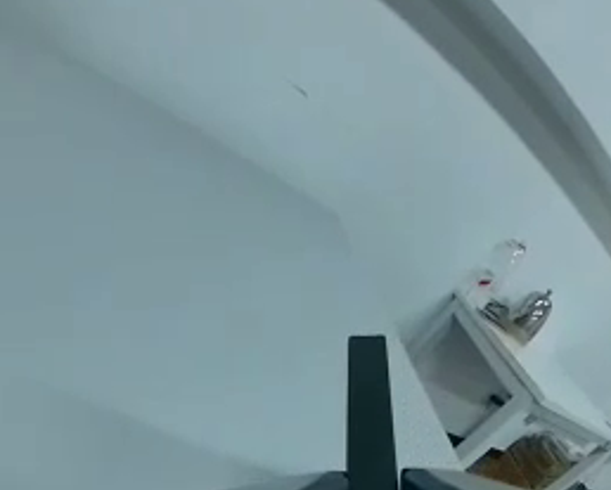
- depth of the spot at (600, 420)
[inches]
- 38.5 in
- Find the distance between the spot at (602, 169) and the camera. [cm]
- 102.2 cm
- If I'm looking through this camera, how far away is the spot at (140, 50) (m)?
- 0.908 m
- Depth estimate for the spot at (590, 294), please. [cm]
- 131.4 cm
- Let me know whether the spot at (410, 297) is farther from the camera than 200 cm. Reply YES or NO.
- NO
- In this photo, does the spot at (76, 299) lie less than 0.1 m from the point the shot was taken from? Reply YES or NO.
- NO
